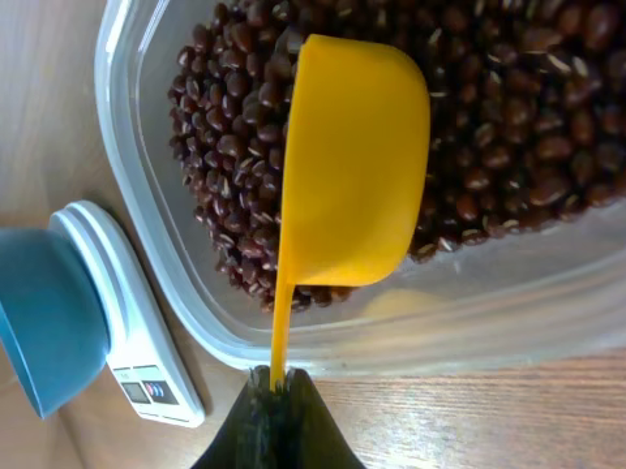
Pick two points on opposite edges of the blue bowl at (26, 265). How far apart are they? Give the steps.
Actual size ~ 14.0 cm
Opposite edges: (11, 229), (80, 390)
Apparent size = sqrt((80 - 11)**2 + (390 - 229)**2) = 175 px
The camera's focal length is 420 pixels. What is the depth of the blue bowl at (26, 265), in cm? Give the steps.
Distance = focal length * actual size / apparent size = 420 * 14.0 / 175 = 33.6 cm
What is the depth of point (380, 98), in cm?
9.4
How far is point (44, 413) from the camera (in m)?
0.324
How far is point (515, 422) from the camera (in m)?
0.150
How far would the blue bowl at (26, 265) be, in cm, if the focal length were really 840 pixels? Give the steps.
Distance = focal length * actual size / apparent size = 840 * 14.0 / 175 = 67.2 cm
